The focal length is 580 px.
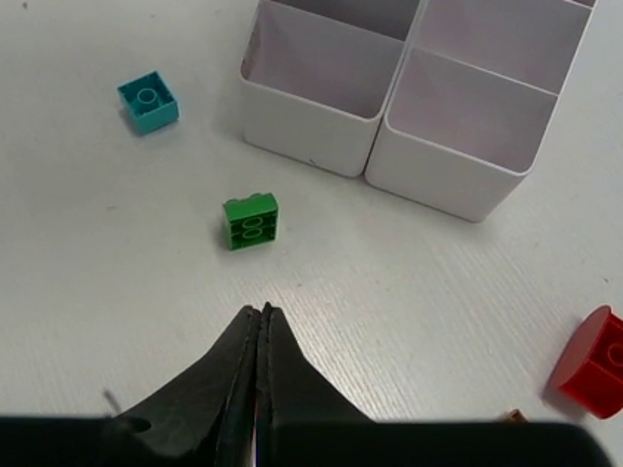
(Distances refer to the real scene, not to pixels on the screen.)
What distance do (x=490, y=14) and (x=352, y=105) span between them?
0.347 ft

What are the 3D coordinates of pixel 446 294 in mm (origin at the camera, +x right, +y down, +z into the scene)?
(89, 41, 389)

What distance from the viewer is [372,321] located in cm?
37.7

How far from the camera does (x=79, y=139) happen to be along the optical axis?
1.350 ft

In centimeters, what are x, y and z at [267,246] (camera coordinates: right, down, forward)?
(-3.0, 0.9, 39.2)

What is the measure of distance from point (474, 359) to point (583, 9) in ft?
0.72

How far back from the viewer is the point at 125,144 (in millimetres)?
414

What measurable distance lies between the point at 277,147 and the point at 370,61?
0.09m

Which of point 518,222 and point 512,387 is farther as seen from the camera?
point 518,222

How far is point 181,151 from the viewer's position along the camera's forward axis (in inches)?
16.36

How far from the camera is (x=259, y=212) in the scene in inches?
13.80

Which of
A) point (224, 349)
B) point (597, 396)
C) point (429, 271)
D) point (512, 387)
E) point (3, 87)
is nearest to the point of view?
point (224, 349)

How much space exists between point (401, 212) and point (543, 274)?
0.11 meters

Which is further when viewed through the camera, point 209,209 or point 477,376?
point 209,209

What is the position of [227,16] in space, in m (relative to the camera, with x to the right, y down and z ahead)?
(-0.069, -0.175, 0.472)

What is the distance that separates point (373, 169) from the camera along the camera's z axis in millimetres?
397

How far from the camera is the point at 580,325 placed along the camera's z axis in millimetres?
381

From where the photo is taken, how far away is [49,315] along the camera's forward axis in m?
0.36

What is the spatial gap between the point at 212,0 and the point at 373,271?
263 mm

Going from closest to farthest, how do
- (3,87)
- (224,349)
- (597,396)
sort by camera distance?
(224,349), (597,396), (3,87)

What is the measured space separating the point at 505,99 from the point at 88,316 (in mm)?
293

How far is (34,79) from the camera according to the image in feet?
1.41
